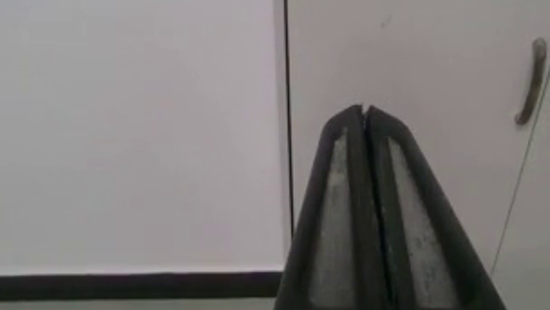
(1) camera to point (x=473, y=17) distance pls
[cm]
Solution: 48.0 centimetres
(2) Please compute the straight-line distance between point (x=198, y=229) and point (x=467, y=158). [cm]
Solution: 57.5 centimetres
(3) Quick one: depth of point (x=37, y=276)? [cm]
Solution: 110.7 centimetres
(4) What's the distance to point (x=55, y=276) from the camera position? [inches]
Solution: 43.6 inches
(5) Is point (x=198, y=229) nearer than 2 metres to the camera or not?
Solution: yep
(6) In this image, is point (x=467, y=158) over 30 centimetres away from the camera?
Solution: yep
